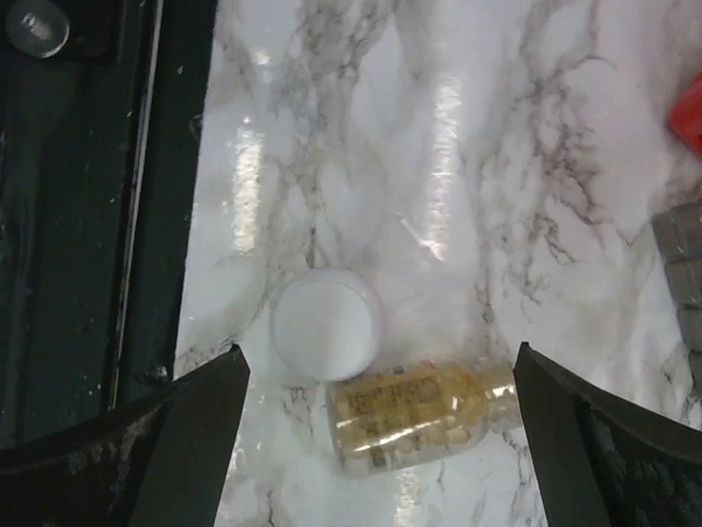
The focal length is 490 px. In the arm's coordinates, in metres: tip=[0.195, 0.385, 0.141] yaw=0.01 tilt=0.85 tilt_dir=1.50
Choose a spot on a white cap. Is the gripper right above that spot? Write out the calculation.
White cap: at (328, 316)
Spot straight below the gripper: (373, 348)
Error right in the picture: about -0.018 m
Error up in the picture: about 0.013 m
Picture right, in the arm's axes = (cos(yaw), sin(yaw)) = (cos(0.01), sin(0.01)) = (1.000, 0.010)
Picture up, in the arm's axes = (-sin(yaw), cos(yaw)) = (-0.010, 1.000)
Move = error right * picture right + error up * picture up = -0.018 * (1.000, 0.010) + 0.013 * (-0.010, 1.000) = (-0.018, 0.013) m
Target = tip + move = (0.195, 0.385) + (-0.018, 0.013) = (0.177, 0.398) m
Distance to move = sqrt((-0.018)^2 + 0.013^2) = 0.022 m
Lined up (within 0.02 m)? 0.022 >= 0.02, so no
